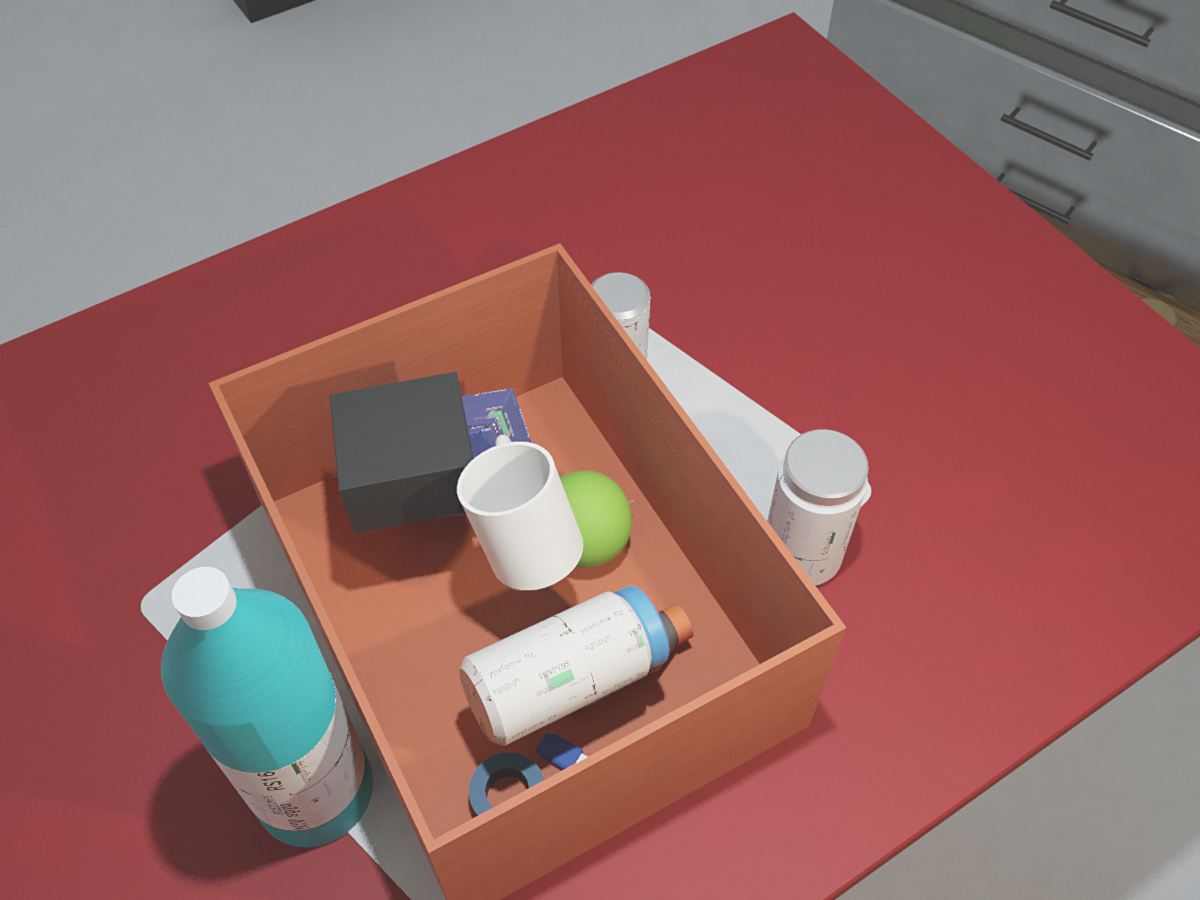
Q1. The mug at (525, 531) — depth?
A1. Roughly 0.819 m.

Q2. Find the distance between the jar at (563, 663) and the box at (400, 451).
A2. 0.193 m

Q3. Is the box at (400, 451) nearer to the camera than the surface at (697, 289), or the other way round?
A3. The box at (400, 451) is in front.

